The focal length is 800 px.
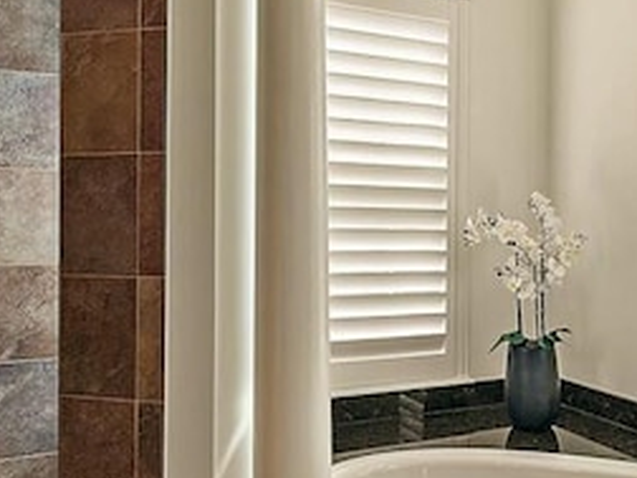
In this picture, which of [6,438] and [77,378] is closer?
[77,378]

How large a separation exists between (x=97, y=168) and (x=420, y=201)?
137 centimetres

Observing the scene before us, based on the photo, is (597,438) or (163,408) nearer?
(163,408)

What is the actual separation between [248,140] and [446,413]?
5.02 feet

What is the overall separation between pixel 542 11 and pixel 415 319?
4.31 feet

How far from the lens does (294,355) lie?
68.3 inches

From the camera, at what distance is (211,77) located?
1.73 meters

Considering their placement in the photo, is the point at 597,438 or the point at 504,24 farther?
the point at 504,24

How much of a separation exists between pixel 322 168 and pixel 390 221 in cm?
116

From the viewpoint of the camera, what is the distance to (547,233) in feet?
8.95

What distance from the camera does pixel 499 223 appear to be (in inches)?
109

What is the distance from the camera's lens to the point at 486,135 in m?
2.98

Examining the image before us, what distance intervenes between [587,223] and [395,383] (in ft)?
3.00

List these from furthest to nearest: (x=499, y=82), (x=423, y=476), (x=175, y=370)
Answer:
(x=499, y=82) > (x=423, y=476) > (x=175, y=370)

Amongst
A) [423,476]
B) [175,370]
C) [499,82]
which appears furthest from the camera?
[499,82]

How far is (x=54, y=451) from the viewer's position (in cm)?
255

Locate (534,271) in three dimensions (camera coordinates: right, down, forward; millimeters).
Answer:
(769, 116, 2745)

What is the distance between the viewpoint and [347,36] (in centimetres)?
283

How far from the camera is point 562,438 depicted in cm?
256

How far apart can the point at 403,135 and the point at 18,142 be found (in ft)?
4.04

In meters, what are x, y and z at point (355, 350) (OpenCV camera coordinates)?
(0.14, 0.40, 2.88)

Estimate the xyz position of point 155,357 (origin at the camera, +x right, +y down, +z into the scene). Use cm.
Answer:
(-33, 25, 179)

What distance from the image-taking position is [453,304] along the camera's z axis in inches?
116
